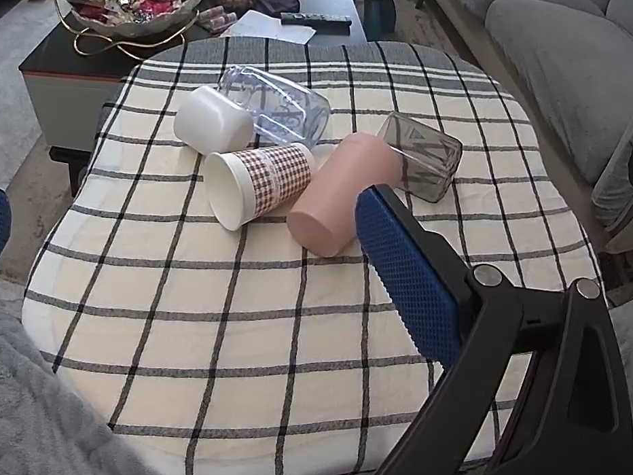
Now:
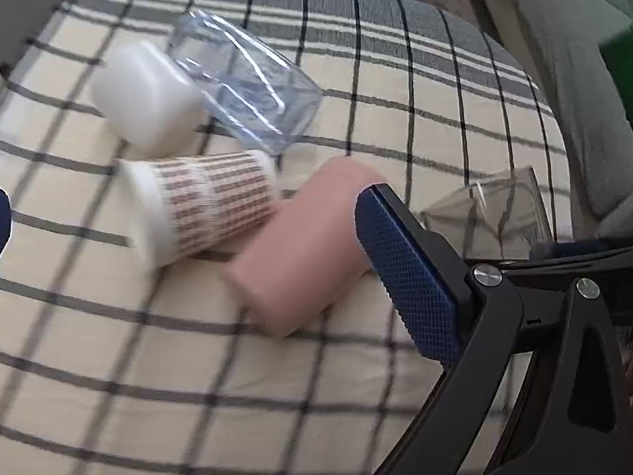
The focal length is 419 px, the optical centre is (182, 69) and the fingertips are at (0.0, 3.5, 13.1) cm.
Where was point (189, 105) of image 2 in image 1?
[243, 124]
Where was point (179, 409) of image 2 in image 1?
[278, 322]
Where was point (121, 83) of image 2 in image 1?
[194, 115]
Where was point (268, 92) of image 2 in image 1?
[292, 116]
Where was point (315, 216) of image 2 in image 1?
[340, 168]
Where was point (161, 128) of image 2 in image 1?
[229, 138]
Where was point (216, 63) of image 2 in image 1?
[252, 103]
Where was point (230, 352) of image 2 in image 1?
[303, 277]
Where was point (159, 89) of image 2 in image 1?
[223, 114]
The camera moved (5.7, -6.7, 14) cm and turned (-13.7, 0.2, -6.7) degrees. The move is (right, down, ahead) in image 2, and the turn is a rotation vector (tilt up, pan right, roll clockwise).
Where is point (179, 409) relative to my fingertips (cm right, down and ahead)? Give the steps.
Match in image 1: (278, 322)
Lens distortion: too large to triangulate
Depth ≈ 19.2 cm
Right of the camera ≈ -0.2 cm
Down from the camera ≈ 20.6 cm
Offset = (right, down, depth) - fingertips = (-0.2, 20.6, 19.2) - (0.0, 3.5, 13.1) = (-0.2, 17.1, 6.1) cm
Would the fingertips close on that exact spot? no
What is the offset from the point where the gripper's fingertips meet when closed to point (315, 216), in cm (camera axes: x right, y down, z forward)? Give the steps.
Match in image 1: (340, 168)
Lens distortion: noticeable, but triangulation still works here
With the camera's turn undone = (340, 168) rotated by (13.7, -0.2, 6.7) degrees = (327, 83)
Shift in y = 83 - 216 = -133 px
Pixels from centre = 83 - 69 = 14 px
Depth = (focal length × move down - pixels from centre × move ahead) / shift = (419 × (-6.7) - 14 × 14) / (-133) = (-2807.3 - 196) / (-133) = -3003.3 / (-133) = 22.6 cm
Right of the camera ≈ 7.8 cm
Down from the camera ≈ 8.6 cm
Offset = (right, down, depth) - fingertips = (7.8, 8.6, 22.6) - (0.0, 3.5, 13.1) = (7.8, 5.1, 9.5) cm
Would the fingertips close on that exact spot? no
